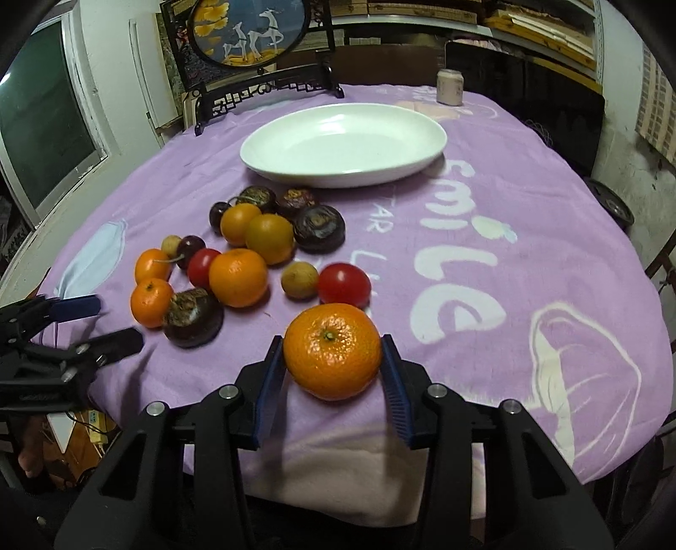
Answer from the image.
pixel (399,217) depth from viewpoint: 0.215 m
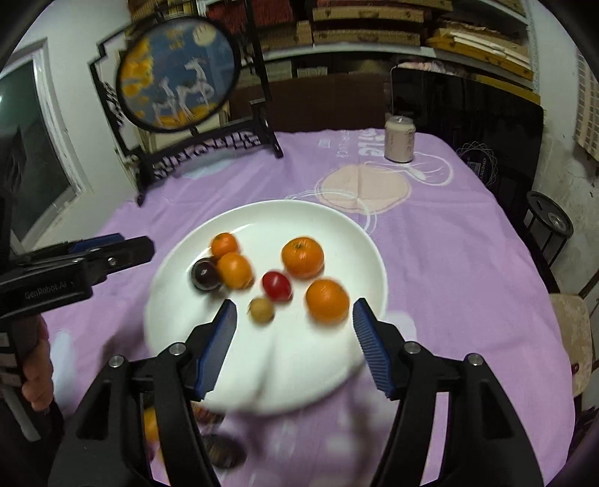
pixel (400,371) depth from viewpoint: 0.065 m
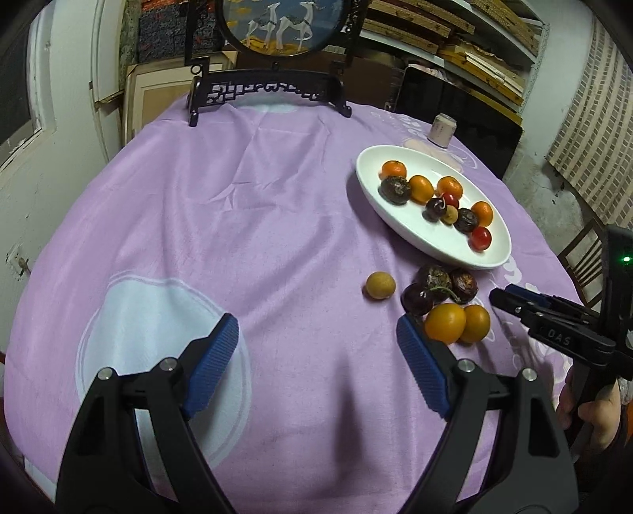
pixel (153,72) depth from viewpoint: 0.777 m
